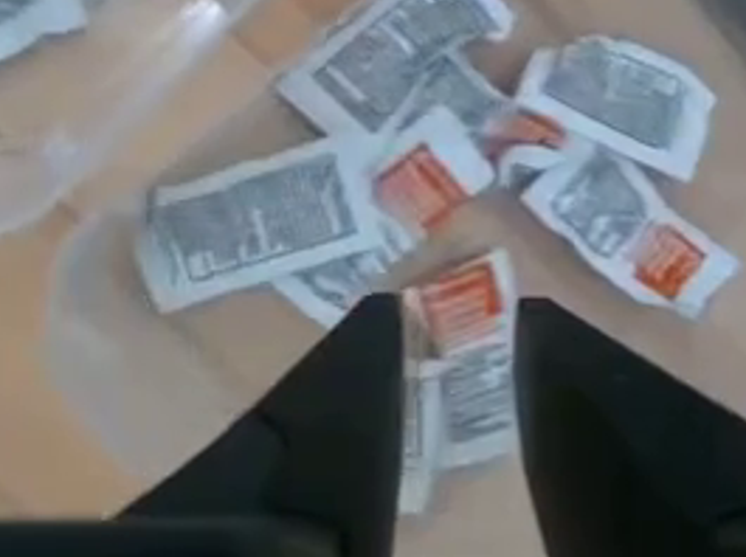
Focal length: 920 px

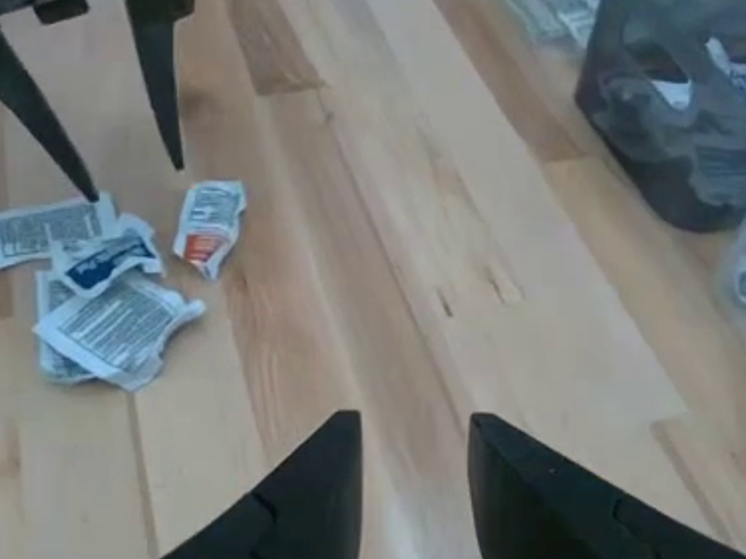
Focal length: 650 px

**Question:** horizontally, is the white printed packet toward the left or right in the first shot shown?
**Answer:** right

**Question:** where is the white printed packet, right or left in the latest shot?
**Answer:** left

